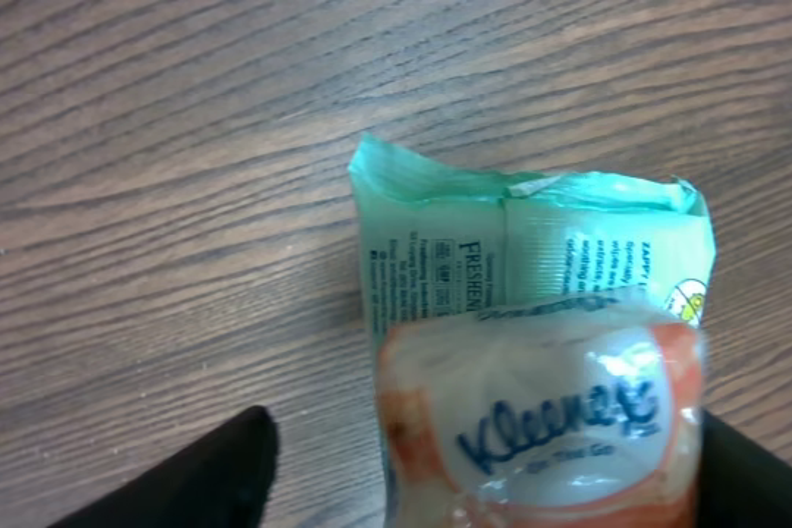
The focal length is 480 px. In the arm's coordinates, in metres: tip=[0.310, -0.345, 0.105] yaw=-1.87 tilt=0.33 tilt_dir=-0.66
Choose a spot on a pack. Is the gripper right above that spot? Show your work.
Pack: pixel (533, 294)
Going straight down, the gripper lands at: (462, 433)
Gap right in the image ≈ 0.015 m
Gap up in the image ≈ 0.028 m
Image right, in the arm's axes = (cos(yaw), sin(yaw)) = (cos(-1.87), sin(-1.87)) = (-0.295, -0.956)
Image up, in the arm's axes = (-sin(yaw), cos(yaw)) = (0.956, -0.295)
Move = gap right × image right + gap up × image up = 0.015 × (-0.295, -0.956) + 0.028 × (0.956, -0.295) = (0.022, -0.023) m
Goal = tip + move = (0.310, -0.345) + (0.022, -0.023) = (0.332, -0.368) m
Length of the move = √(0.022² + (-0.023)²) = 0.032 m
Lined up (within 0.02 m)? 0.032 ≥ 0.02, so no
